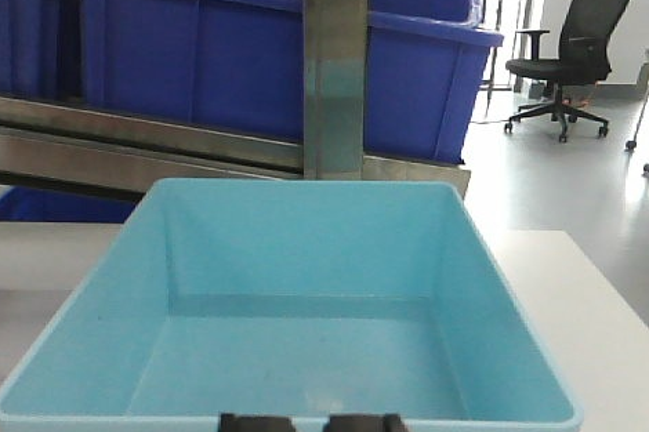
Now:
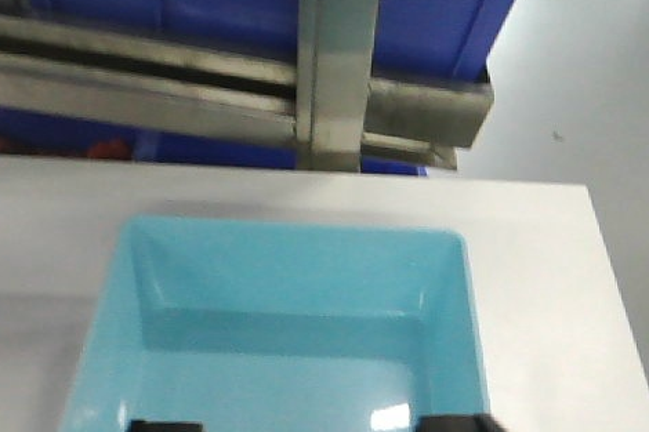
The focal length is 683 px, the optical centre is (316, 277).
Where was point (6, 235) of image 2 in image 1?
[46, 258]
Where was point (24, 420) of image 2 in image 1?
hidden
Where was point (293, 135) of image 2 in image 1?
hidden
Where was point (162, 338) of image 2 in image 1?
[182, 312]
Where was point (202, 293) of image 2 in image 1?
[221, 265]
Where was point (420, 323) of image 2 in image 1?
[419, 296]
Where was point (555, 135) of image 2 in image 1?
hidden
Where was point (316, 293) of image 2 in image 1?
[323, 264]
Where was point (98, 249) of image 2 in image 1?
hidden
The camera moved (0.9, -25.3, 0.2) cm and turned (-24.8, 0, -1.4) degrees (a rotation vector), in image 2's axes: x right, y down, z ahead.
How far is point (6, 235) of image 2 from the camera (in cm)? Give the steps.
In image 1: (46, 258)
Lens distortion: small
With the camera's turn undone = (46, 258) rotated by (24.8, 0, 1.4) degrees = (19, -70)
Parallax in y = -70 − 235 = -305 px
Pixels from centre = -70 − 277 = -347 px
Depth = (focal length × move down − pixels from centre × move ahead) ÷ parallax = (683 × (-25.3) − (-347) × 0.2) ÷ (-305) = (-17279.9 − (-69.4)) ÷ (-305) = -17210.5 ÷ (-305) = 56.4 cm
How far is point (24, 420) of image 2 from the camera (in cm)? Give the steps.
In image 1: hidden, so can't triangulate
Estimated depth ≈ 46.5 cm
